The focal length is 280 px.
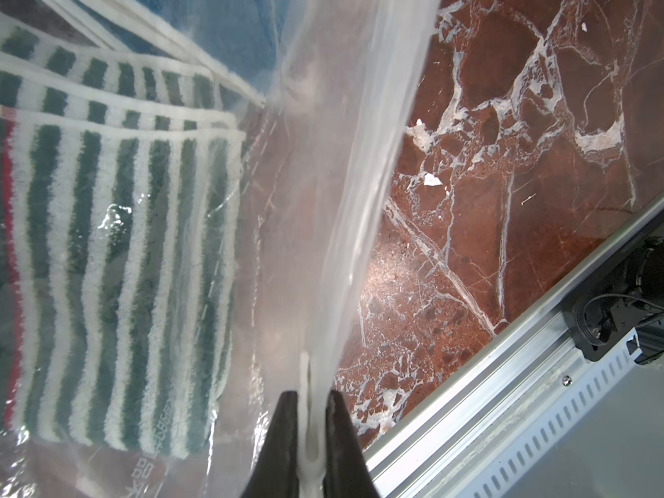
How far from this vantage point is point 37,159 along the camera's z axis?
11.0 cm

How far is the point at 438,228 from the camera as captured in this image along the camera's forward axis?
0.237 meters

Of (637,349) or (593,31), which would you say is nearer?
(593,31)

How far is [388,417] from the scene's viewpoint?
0.240 metres

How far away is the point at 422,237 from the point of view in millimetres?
233

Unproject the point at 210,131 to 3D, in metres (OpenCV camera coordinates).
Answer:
(-0.066, -0.060, 0.146)

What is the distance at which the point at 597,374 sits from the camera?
0.308 m

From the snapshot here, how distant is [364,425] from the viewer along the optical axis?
0.234m

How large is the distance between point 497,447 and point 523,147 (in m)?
0.260

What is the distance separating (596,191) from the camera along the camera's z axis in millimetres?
287

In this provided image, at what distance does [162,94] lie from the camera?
13.5 cm

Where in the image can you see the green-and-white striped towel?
(123, 259)

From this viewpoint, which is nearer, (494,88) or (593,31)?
(494,88)

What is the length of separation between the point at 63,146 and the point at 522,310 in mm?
349

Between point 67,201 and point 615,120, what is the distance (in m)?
0.434

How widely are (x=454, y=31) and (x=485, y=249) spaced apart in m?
0.167

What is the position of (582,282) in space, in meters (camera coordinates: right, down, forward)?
(0.241, 0.030, 0.289)

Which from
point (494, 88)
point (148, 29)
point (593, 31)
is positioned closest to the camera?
point (148, 29)
